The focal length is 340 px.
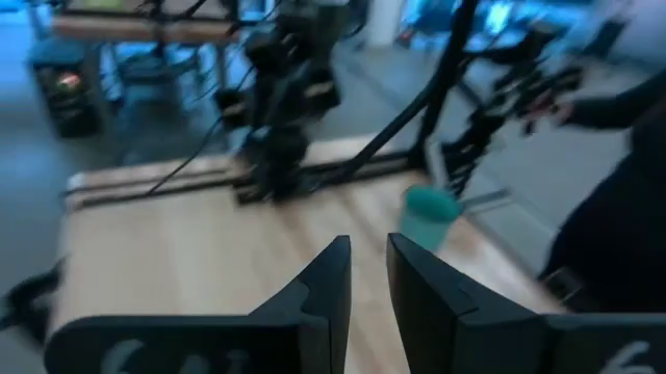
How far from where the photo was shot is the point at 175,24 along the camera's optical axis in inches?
61.94

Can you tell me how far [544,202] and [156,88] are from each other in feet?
9.648

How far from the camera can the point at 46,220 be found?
1624 millimetres

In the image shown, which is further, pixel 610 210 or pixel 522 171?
pixel 522 171

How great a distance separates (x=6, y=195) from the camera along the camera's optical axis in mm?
1714

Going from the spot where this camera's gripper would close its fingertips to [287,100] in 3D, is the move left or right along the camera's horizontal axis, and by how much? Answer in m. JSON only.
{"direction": "left", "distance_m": 0.077}

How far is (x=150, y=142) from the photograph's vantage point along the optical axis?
2.099 metres

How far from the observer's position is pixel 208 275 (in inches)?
22.06

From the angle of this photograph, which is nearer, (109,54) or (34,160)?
(34,160)

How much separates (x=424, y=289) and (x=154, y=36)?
1865mm

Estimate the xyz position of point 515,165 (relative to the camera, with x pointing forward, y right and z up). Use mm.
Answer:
(2585, 1381, 192)

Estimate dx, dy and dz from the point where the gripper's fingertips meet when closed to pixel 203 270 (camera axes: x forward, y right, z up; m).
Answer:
(0.456, -0.234, -0.116)

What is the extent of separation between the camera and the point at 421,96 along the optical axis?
758mm

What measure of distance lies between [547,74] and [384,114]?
7.135ft

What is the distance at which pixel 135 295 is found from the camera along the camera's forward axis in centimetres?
51.4

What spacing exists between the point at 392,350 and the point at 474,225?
0.368 metres

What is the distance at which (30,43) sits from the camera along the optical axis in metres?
3.210

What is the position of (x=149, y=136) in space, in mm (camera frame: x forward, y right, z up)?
(2158, -1205, 348)

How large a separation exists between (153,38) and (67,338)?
1.872 meters

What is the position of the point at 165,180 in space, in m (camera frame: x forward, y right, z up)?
(0.712, -0.362, 0.022)

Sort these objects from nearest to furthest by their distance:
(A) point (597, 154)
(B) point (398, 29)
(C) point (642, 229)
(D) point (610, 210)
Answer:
(C) point (642, 229), (D) point (610, 210), (A) point (597, 154), (B) point (398, 29)

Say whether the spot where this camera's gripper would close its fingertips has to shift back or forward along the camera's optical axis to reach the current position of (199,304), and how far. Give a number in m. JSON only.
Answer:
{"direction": "forward", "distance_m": 0.407}

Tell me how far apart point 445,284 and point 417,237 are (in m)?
0.584

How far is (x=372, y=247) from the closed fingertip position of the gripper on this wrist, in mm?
560

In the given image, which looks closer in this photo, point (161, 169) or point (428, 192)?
point (428, 192)

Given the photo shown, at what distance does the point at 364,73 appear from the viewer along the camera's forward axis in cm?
365.7

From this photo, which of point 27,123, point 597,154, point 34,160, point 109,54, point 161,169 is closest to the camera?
point 161,169
